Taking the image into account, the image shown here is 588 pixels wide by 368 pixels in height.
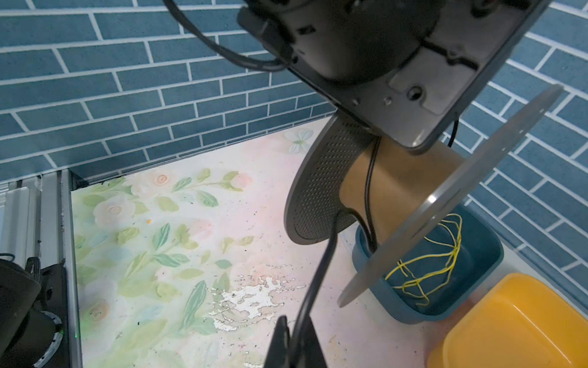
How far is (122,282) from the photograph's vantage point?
36.2 cm

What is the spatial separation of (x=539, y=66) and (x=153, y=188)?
0.718m

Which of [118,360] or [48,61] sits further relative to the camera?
[48,61]

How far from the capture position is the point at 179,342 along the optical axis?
32.3cm

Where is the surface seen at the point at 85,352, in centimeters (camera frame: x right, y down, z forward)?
(-26.7, 20.1, 30.3)

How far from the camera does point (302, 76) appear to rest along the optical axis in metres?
0.122

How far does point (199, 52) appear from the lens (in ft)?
1.572

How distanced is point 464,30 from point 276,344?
0.115m

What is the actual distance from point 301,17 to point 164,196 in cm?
48.1

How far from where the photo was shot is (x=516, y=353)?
36.5 cm

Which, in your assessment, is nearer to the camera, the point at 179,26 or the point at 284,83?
the point at 179,26

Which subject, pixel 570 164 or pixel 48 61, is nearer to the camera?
pixel 48 61

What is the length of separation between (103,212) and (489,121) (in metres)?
0.757

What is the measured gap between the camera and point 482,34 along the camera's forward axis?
8.0 cm

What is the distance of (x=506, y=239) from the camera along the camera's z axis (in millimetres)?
530

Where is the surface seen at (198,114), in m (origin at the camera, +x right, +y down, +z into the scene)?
(-0.219, -0.148, 0.562)

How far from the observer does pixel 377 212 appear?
18.2 cm

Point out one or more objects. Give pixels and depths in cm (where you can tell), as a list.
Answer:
- yellow bin [523,336]: 38.2 cm
- yellow-green wire [426,280]
- blue bin [481,255]: 43.6 cm
- spool [399,183]: 16.8 cm
- cable [317,273]
